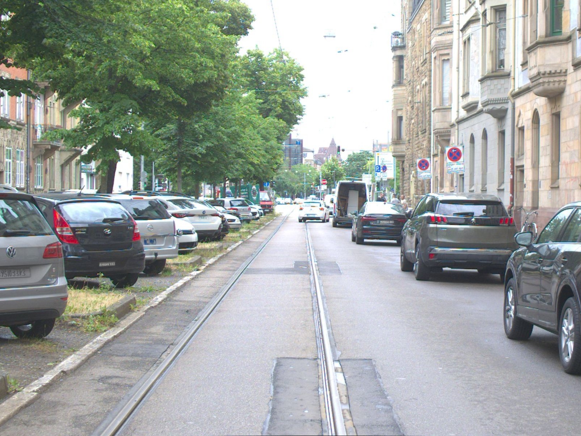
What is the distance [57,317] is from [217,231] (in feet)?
81.0

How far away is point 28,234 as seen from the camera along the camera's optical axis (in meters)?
11.8

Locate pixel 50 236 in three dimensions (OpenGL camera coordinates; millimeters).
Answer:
(-2310, -179, -12030)

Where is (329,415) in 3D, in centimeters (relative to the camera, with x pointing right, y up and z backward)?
(27, -136, -863)

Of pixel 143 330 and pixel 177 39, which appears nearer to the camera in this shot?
pixel 143 330

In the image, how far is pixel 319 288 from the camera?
771 inches

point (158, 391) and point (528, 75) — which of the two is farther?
point (528, 75)

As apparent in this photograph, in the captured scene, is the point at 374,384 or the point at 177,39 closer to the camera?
the point at 374,384

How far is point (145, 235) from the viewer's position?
770 inches

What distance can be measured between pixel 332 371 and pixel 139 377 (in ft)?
5.51

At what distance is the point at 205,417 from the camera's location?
842 centimetres

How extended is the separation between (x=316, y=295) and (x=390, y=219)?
73.8 feet

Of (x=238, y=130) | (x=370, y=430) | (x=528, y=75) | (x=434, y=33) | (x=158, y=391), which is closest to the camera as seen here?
(x=370, y=430)

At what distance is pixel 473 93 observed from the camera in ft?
161

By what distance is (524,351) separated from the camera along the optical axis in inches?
490

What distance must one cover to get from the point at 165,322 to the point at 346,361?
355 cm

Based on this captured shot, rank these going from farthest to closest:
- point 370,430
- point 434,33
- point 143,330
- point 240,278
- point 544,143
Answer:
1. point 434,33
2. point 544,143
3. point 240,278
4. point 143,330
5. point 370,430

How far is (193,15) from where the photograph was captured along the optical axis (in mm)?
27172

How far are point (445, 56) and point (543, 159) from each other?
2747cm

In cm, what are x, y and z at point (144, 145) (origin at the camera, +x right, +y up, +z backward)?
(-321, 160, -2748)

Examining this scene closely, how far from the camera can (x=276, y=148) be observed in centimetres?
7056

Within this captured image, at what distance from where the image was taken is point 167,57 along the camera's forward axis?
1059 inches

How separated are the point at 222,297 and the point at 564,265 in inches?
334
